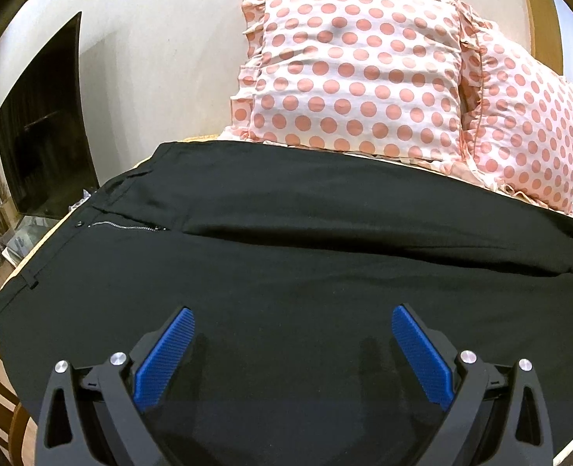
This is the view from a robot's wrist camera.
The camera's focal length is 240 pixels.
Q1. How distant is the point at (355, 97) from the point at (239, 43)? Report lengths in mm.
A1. 327

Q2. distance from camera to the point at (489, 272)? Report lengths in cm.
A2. 15.2

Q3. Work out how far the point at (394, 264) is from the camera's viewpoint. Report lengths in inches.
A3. 6.6

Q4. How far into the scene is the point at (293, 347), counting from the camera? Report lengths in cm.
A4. 11.7

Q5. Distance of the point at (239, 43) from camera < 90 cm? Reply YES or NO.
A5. YES

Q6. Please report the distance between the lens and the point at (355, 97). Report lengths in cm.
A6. 35.1

